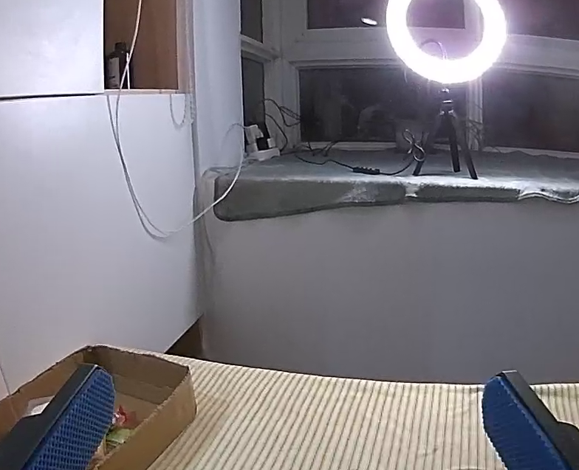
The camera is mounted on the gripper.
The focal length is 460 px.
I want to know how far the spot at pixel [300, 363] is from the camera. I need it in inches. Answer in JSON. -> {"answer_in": 41.8}
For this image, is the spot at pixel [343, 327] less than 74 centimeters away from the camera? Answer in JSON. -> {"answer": false}
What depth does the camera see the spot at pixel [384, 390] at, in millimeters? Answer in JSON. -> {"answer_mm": 528}
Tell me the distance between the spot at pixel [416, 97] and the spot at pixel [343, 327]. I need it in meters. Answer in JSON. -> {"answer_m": 0.953}
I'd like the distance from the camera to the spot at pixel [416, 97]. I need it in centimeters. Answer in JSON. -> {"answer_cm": 155.2}
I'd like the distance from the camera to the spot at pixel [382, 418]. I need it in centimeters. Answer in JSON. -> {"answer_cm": 47.6}
